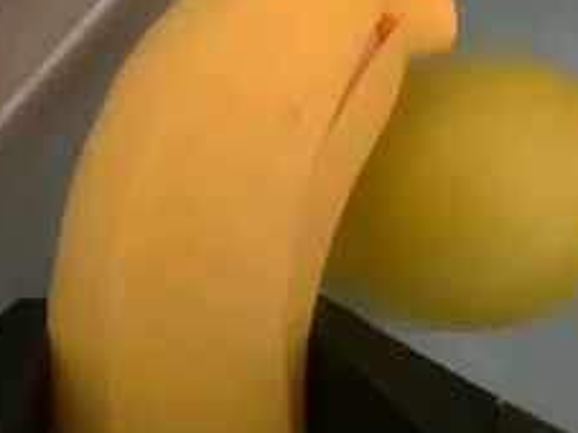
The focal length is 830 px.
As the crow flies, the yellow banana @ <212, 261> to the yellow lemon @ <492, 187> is 5 cm.
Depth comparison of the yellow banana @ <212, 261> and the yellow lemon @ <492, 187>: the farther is the yellow lemon.
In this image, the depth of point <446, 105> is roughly 12 cm.
